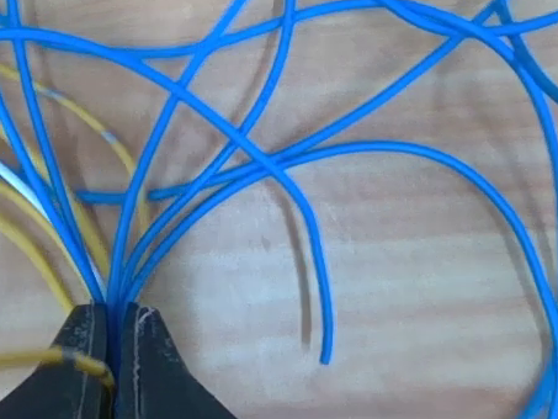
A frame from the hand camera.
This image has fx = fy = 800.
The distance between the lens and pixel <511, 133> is 17.0cm.
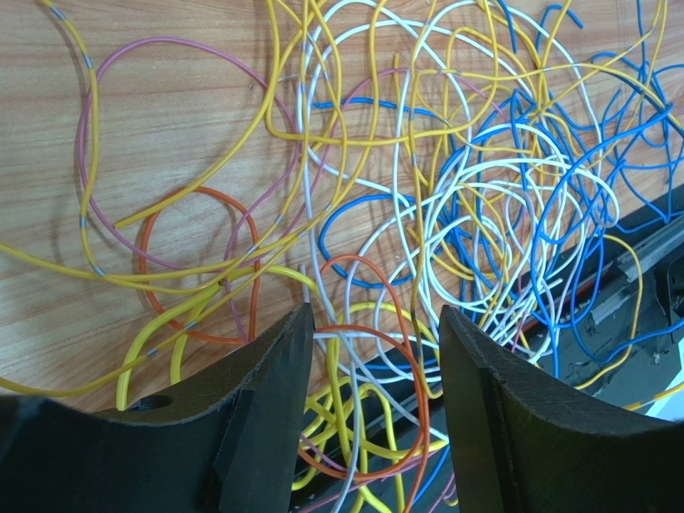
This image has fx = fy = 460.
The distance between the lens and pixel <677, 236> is 36.8cm.
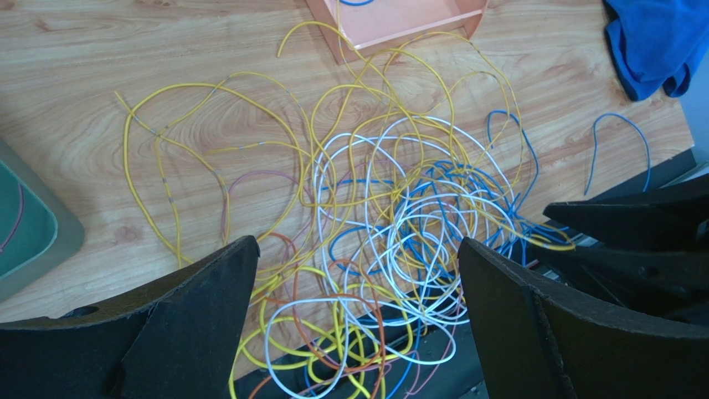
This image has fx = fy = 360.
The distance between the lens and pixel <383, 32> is 33.3cm.
